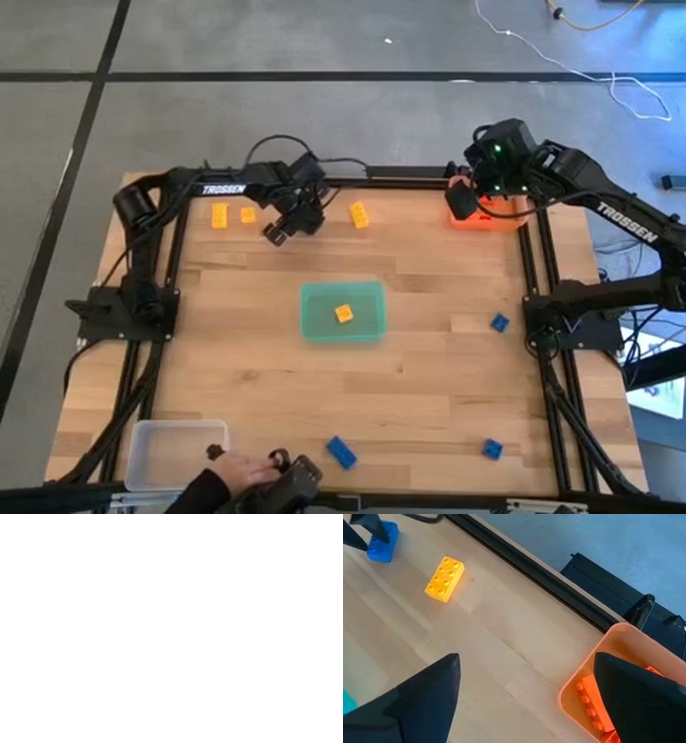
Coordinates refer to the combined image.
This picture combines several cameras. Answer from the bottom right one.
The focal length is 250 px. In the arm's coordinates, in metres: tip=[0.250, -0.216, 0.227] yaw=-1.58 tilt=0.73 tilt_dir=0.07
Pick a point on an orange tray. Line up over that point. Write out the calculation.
Orange tray: at (628, 649)
Going straight down, the gripper lands at: (522, 702)
Offset right in the image ≈ 0.140 m
Offset up in the image ≈ 0.064 m
Image right, in the arm's axes = (cos(yaw), sin(yaw)) = (cos(-1.58), sin(-1.58)) = (-0.009, -1.000)
Image up, in the arm's axes = (-sin(yaw), cos(yaw)) = (1.000, -0.009)
Move = offset right · image right + offset up · image up = 0.140 · (-0.009, -1.000) + 0.064 · (1.000, -0.009) = (0.063, -0.141) m
Target = tip + move = (0.250, -0.216) + (0.063, -0.141) = (0.313, -0.357) m
Distance to move = √(0.063² + (-0.141)²) = 0.154 m
Already lined up (within 0.02 m)? 0.154 ≥ 0.02, so no
